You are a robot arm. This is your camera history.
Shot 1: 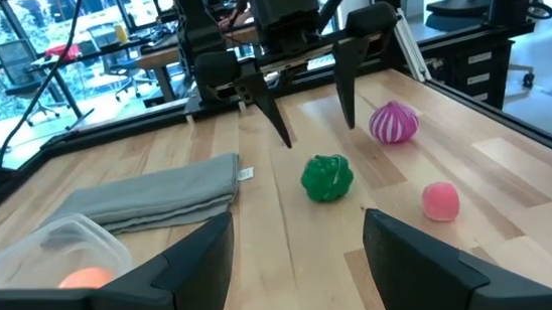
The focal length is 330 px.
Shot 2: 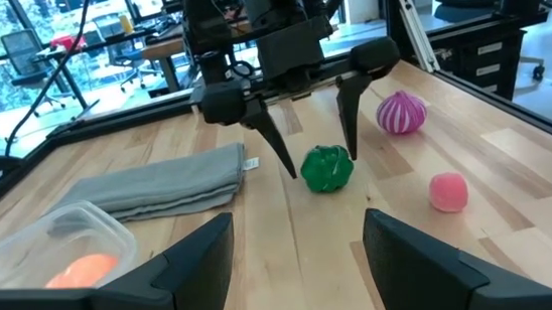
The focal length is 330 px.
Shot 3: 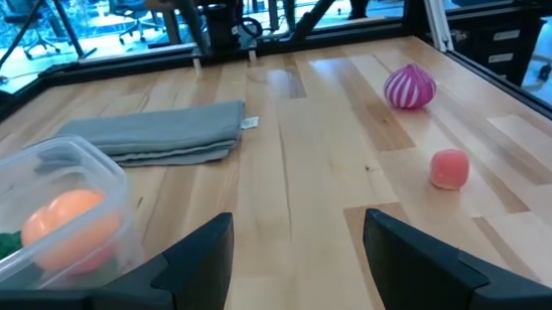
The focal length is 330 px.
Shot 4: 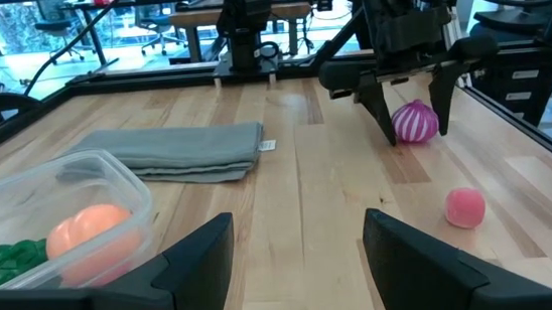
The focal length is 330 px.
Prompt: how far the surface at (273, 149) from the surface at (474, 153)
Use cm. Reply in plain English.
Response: 23.2 centimeters or so.

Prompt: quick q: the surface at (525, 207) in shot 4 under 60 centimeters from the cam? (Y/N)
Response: Y.

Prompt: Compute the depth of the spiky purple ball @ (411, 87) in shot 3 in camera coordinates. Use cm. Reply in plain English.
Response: Estimated at 37.1 centimeters.

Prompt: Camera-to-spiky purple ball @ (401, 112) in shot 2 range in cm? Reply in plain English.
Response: Maybe 38.3 centimeters.

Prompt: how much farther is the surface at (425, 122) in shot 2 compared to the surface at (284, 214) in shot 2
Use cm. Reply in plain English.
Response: Roughly 9.9 centimeters farther from the camera.

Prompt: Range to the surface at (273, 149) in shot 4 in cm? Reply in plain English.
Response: Roughly 41.3 centimeters.

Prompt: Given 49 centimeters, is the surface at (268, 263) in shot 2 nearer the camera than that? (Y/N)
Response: Y.

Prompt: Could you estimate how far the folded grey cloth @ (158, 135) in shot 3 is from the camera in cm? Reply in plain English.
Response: The folded grey cloth @ (158, 135) in shot 3 sits about 38.5 centimeters away.

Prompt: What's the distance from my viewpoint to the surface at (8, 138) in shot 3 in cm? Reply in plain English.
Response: Somewhere near 46.5 centimeters.

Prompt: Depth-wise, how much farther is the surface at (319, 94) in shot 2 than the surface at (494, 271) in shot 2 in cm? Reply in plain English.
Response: That's about 52.8 centimeters.

